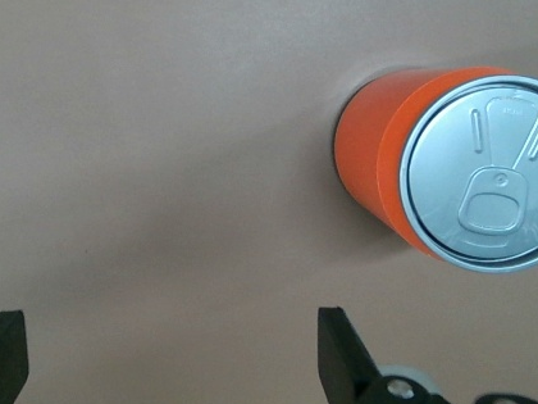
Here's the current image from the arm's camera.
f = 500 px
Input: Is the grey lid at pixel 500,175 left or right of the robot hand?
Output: right
